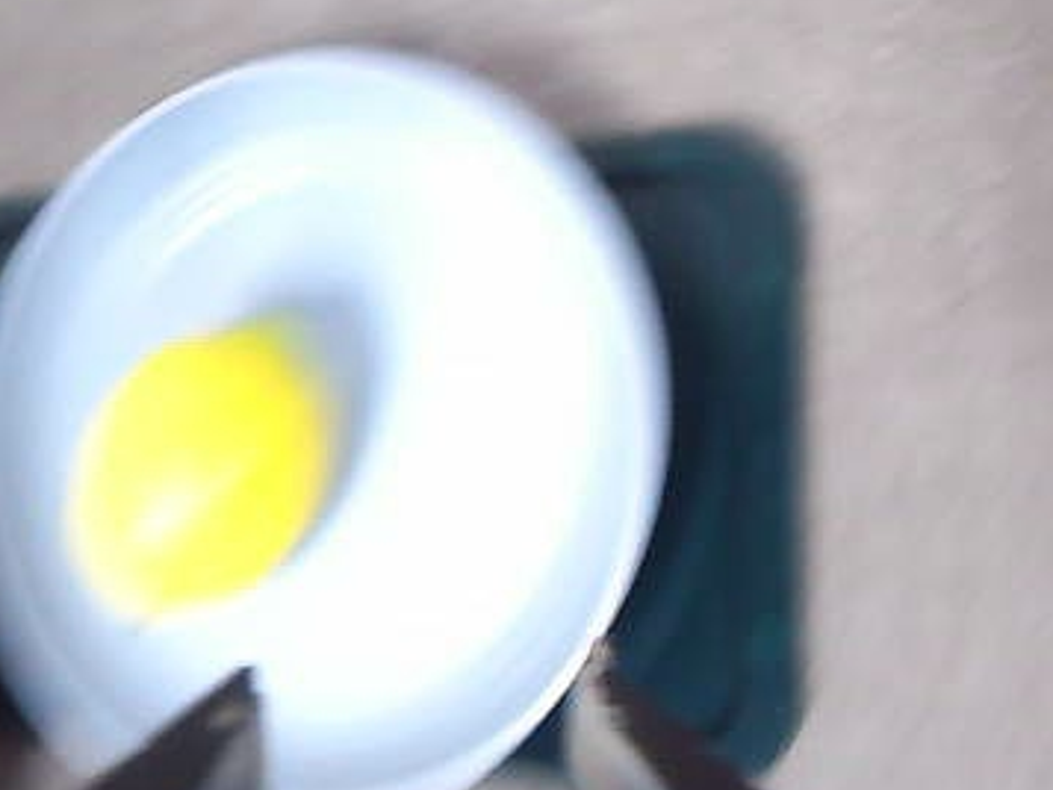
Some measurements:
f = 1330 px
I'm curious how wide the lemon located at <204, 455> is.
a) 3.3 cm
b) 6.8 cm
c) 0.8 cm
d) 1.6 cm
b

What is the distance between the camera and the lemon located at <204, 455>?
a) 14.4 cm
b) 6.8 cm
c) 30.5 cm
c

